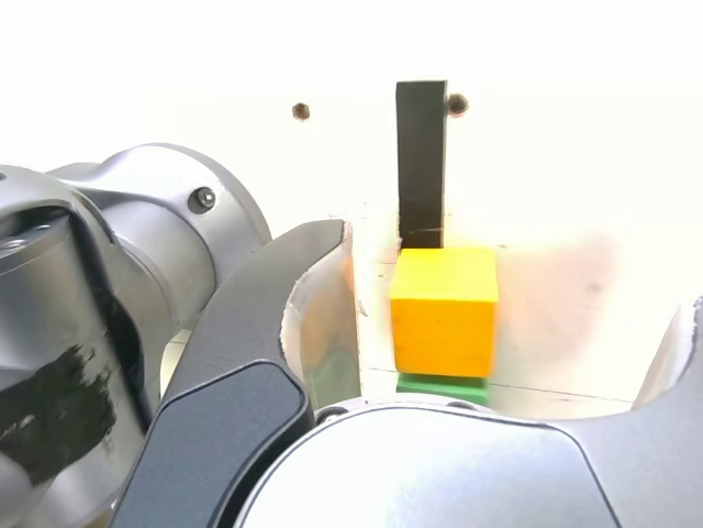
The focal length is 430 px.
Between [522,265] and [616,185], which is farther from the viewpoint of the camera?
[522,265]

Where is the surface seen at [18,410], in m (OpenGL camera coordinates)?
(-0.096, -0.043, -0.124)

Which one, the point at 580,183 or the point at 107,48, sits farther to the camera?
the point at 107,48

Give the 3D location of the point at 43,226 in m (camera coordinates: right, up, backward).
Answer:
(-0.089, 0.011, -0.124)

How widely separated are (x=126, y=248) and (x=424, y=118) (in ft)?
0.421

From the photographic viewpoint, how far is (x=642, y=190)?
6.48 inches

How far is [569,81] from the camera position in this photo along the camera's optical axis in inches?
6.07

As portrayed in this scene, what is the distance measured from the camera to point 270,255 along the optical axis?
3.89 inches

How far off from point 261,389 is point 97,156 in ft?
0.674

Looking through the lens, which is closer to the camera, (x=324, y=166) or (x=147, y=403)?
(x=147, y=403)

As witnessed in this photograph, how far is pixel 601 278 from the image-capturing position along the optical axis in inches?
7.29

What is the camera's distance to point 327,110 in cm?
18.0

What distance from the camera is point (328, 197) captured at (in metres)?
0.199

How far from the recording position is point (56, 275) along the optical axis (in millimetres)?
126

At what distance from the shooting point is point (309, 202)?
0.665 ft

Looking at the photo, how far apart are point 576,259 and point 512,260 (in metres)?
0.026

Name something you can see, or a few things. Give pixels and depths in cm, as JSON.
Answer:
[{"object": "green cube", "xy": [442, 385], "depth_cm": 18.8}, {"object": "thin black strip", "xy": [420, 160], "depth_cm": 18.0}, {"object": "yellow cube", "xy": [445, 311], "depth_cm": 16.6}]
